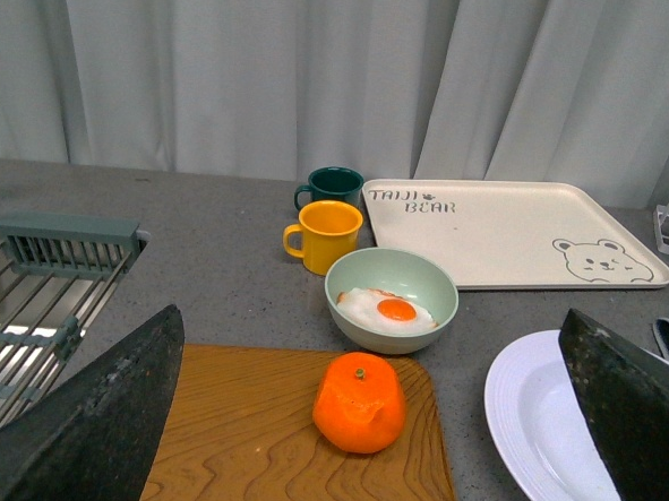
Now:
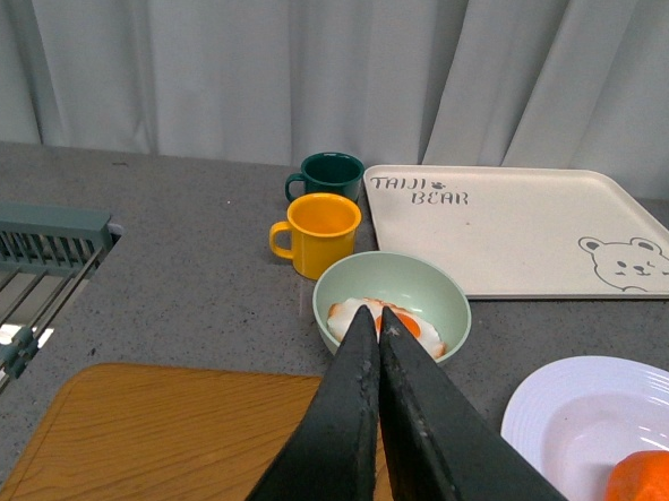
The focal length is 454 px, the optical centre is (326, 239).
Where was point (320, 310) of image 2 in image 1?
[332, 296]
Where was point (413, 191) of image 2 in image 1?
[406, 202]
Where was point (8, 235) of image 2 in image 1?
[45, 243]
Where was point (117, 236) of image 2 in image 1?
[144, 242]
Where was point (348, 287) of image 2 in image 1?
[353, 278]
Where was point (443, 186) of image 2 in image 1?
[432, 197]
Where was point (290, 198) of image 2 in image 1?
[298, 207]
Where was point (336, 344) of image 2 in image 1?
[346, 322]
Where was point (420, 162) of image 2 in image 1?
[412, 176]
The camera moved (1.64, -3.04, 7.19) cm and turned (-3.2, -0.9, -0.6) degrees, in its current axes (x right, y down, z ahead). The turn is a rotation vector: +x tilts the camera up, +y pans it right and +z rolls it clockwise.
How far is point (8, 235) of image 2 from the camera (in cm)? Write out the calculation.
Match in image 1: (45, 243)
Lens distortion: small
Corrected for the turn = (45, 243) rotated by (3.2, 0.9, 0.6) degrees = (55, 215)
Disparity in x = 55 − 8 = 47 px
Pixels from centre = 55 − 326 = -271 px
Depth = (focal length × move right − pixels from centre × move ahead) / disparity = (454 × 1.64 − (-271) × 7.19) / 47 = (744.56 − (-1948.49)) / 47 = 2693.05 / 47 = 57.3 cm
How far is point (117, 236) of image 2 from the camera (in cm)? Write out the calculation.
Match in image 1: (144, 242)
Lens distortion: small
Corrected for the turn = (144, 242) rotated by (3.2, 0.9, 0.6) degrees = (152, 215)
Disparity in x = 152 − 117 = 35 px
Pixels from centre = 152 − 326 = -174 px
Depth = (focal length × move right − pixels from centre × move ahead) / disparity = (454 × 1.64 − (-174) × 7.19) / 35 = (744.56 − (-1251.06)) / 35 = 1995.62 / 35 = 57.0 cm
